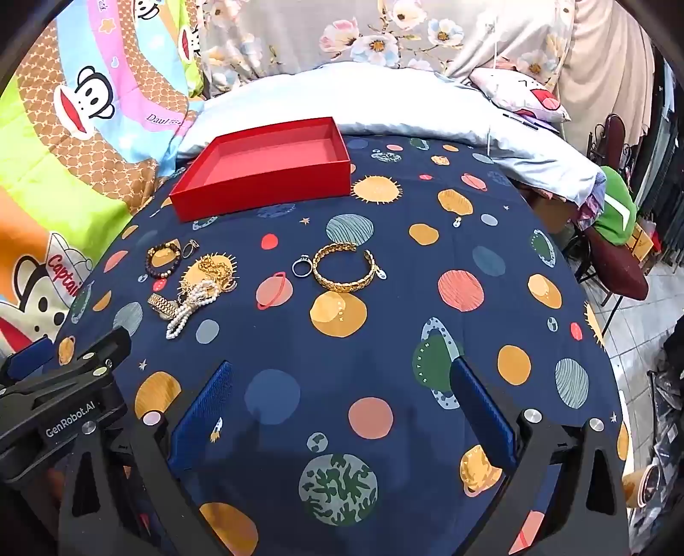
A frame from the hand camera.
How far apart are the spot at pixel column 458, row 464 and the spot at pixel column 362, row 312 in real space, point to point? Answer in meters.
0.141

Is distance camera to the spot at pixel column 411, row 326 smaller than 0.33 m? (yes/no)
Yes.

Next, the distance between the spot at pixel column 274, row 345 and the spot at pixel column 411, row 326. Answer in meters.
0.111

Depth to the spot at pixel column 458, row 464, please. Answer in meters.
0.137

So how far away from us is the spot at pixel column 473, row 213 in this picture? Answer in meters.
0.305

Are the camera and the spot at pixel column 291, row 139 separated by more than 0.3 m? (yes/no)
Yes.

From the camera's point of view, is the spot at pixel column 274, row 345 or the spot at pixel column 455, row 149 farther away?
spot at pixel column 455, row 149

